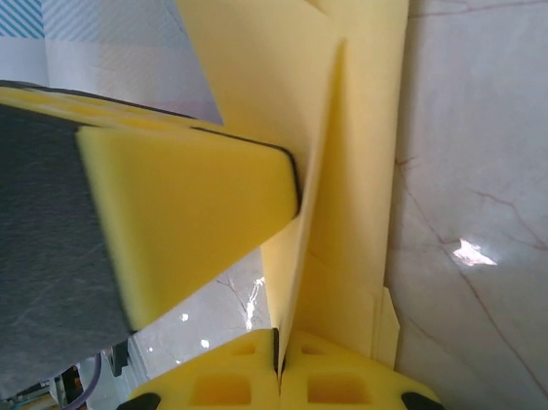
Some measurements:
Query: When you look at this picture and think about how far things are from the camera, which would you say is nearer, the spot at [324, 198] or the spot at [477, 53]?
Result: The spot at [477, 53].
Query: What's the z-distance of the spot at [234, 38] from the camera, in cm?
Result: 10.2 centimeters.
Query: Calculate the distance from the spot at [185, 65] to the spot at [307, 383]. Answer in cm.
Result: 10.8 centimeters.
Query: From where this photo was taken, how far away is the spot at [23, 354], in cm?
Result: 6.7 centimeters.
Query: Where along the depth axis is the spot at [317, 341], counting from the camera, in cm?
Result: 8.1 centimeters.
